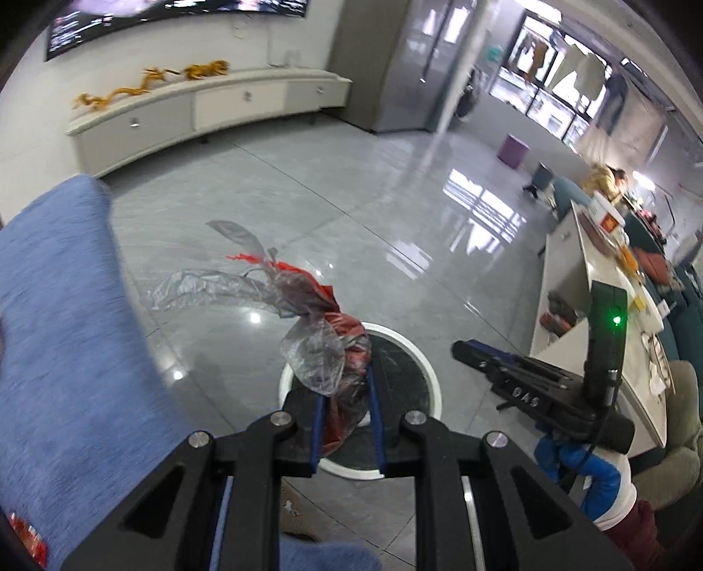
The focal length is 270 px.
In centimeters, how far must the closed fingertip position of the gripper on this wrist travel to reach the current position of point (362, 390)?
2.0

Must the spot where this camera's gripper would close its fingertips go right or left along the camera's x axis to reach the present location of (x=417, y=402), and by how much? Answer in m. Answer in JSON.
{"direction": "right", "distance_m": 0.121}

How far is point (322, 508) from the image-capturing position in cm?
45.4

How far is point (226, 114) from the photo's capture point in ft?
3.636

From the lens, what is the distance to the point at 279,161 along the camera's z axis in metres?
1.236

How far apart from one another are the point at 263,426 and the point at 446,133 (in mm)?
3335

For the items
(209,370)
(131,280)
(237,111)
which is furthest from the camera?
(237,111)

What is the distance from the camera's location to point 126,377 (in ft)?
0.427

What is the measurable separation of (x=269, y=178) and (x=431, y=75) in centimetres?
179.3

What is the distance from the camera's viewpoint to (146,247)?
2.428ft

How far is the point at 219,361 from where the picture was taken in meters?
0.604

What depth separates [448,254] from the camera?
3.574 ft

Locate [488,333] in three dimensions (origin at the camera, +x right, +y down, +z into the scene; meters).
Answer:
(0.511, 0.136, 0.876)

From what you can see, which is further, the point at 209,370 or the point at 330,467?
the point at 209,370

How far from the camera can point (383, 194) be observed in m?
1.250

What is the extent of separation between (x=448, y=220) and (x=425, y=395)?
1082 millimetres

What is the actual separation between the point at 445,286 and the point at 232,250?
2.508 ft

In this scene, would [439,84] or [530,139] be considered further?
[530,139]

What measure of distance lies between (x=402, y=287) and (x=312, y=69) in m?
1.789

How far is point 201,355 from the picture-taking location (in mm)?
598

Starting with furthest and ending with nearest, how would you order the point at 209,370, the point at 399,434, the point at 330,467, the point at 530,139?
the point at 530,139, the point at 209,370, the point at 330,467, the point at 399,434

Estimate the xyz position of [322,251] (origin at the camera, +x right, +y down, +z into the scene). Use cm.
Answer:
(-8.5, -15.0, 91.1)

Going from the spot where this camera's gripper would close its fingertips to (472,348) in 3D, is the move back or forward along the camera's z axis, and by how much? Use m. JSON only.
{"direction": "forward", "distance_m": 0.077}

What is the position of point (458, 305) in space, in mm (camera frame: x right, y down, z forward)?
(400, 33, 920)

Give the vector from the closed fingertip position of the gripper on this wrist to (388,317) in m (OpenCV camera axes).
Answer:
(0.125, 0.030, 0.683)

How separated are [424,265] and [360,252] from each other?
0.252 meters

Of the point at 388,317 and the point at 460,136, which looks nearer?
the point at 388,317
